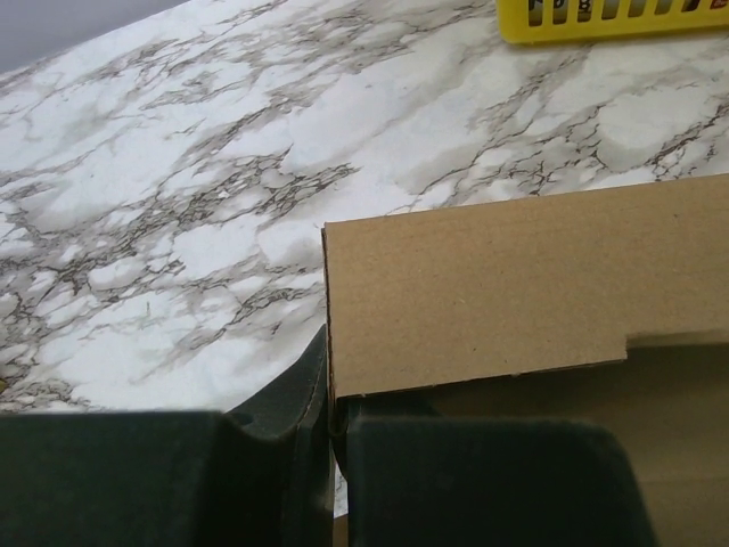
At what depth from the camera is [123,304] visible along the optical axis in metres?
0.265

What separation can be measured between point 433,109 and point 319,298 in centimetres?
15.1

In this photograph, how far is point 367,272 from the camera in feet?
0.318

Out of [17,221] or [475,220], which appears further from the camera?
[17,221]

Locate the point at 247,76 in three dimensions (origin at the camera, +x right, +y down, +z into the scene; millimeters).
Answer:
(-98, -166, 363)

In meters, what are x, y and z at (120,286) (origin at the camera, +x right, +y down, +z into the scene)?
(-0.152, 0.005, 0.273)

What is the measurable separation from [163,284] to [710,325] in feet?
0.860

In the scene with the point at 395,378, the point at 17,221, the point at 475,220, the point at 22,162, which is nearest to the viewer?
the point at 395,378

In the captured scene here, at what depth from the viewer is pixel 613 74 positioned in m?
0.276

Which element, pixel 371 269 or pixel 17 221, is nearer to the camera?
pixel 371 269

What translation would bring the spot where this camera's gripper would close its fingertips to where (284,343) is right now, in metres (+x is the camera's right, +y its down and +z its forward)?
(-0.036, 0.014, 0.079)

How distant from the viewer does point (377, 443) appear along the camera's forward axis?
32 mm

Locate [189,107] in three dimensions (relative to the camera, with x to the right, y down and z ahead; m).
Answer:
(-0.144, -0.138, 0.358)

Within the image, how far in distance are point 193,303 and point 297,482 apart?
0.729 ft

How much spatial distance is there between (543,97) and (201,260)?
235mm

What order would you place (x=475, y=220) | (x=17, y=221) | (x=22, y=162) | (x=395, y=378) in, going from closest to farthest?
(x=395, y=378) → (x=475, y=220) → (x=17, y=221) → (x=22, y=162)

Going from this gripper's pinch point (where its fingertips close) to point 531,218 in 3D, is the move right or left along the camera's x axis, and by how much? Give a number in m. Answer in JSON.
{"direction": "right", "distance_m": 0.043}

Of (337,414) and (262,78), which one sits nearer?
(337,414)

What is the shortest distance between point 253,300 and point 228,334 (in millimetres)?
23

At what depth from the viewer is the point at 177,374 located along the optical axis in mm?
232

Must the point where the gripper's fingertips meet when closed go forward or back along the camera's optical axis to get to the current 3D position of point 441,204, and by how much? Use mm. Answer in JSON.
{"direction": "forward", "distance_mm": 103}

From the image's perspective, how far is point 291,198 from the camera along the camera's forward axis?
28.0cm

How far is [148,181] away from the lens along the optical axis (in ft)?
1.050

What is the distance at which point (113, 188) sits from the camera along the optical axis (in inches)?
12.79

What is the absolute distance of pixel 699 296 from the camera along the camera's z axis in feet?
0.270

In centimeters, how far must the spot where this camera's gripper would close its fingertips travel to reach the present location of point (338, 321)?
5.9

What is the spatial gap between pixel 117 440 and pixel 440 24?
38.2 cm
